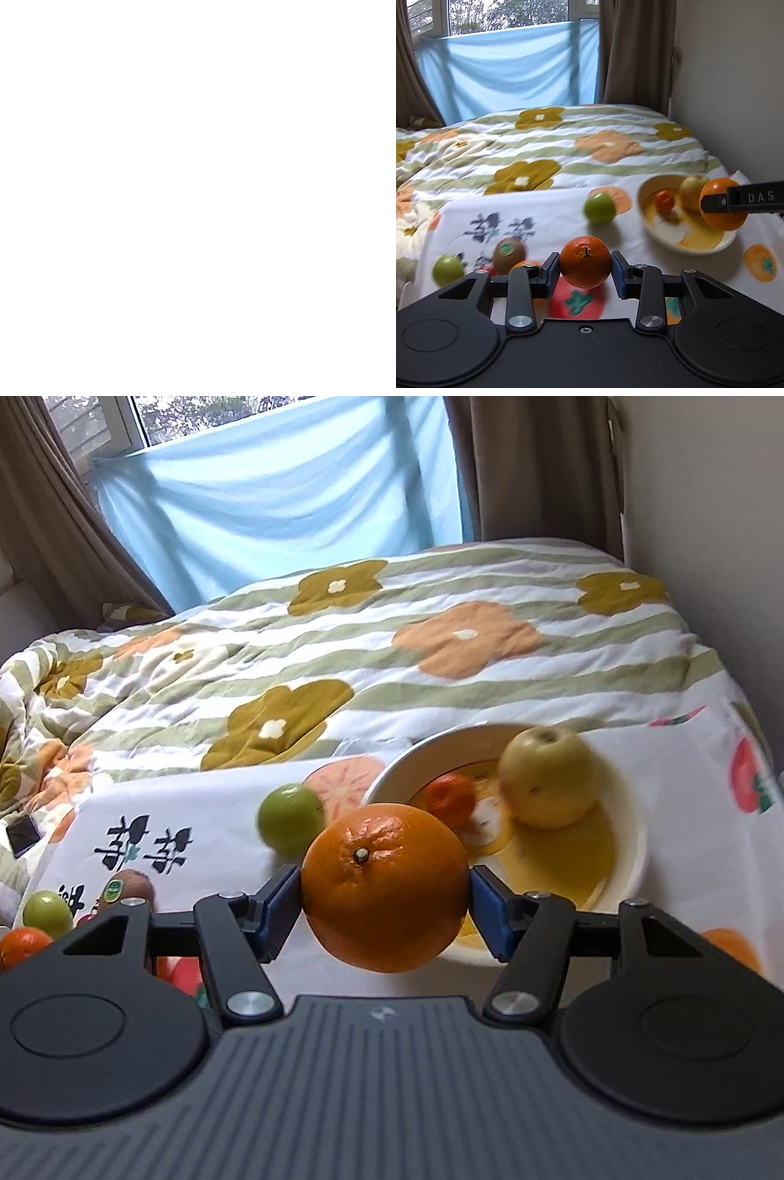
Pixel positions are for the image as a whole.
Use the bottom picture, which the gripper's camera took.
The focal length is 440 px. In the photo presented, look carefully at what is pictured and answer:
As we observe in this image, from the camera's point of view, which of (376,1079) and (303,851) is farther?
(303,851)

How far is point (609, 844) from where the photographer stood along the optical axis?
28.9cm

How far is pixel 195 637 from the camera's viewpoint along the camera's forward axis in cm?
110.6

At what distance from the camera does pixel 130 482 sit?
1.16m

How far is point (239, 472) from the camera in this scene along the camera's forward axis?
3.970ft

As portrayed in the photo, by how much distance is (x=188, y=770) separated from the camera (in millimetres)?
781

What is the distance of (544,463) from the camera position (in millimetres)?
1065

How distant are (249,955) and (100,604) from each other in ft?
6.51

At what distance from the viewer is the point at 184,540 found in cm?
136.9

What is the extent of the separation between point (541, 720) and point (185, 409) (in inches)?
61.54

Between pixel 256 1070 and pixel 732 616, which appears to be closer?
pixel 256 1070

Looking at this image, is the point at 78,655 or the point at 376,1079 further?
the point at 78,655

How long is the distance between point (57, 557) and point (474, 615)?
161.1 centimetres

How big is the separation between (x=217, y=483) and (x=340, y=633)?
918 millimetres

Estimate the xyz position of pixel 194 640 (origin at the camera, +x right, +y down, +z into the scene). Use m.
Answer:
(-0.536, -0.397, 1.093)

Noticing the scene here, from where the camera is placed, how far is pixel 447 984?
25.9 centimetres

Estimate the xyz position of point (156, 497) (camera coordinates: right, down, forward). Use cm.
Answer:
(-86.3, -105.8, 122.7)
